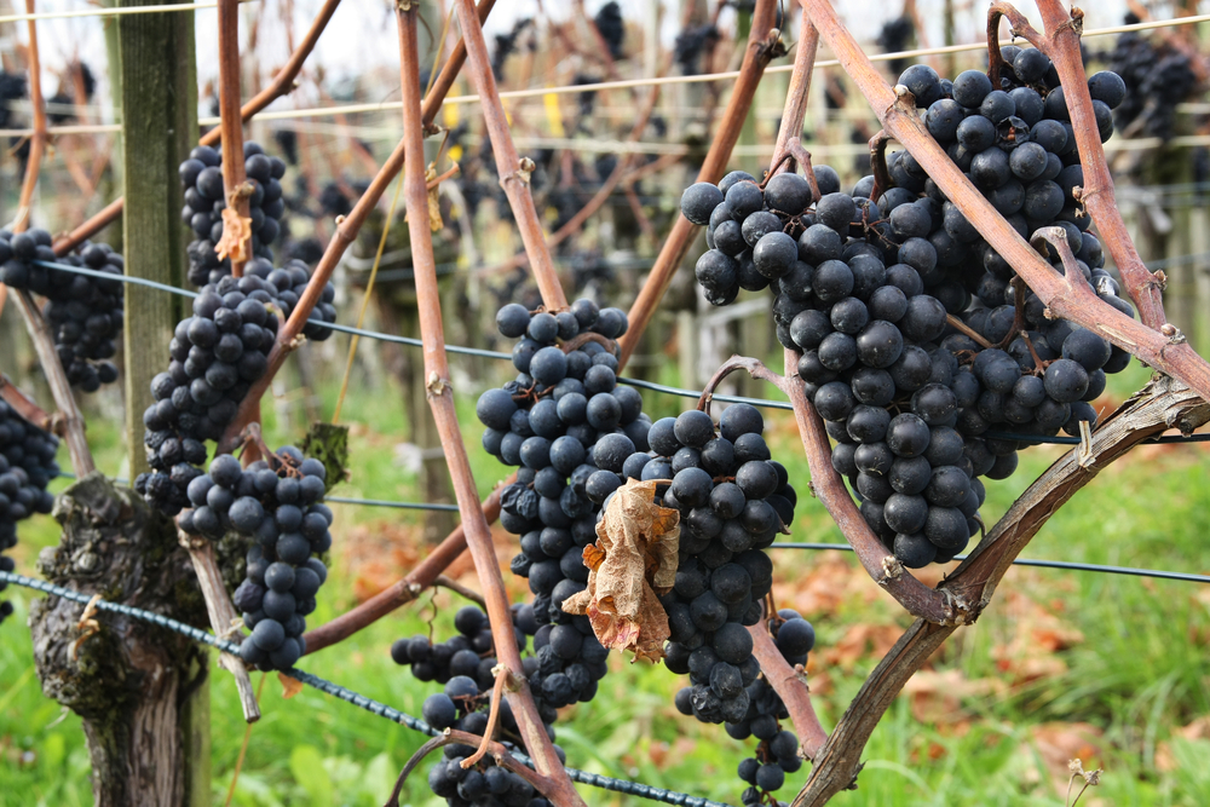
* **the curled dry leaf at (631, 571) camera distance:** 45.0 cm
* **object width the grape bunch at (928, 298):** 15.3 cm
* **the curled dry leaf at (631, 571) length:** 6.1 cm
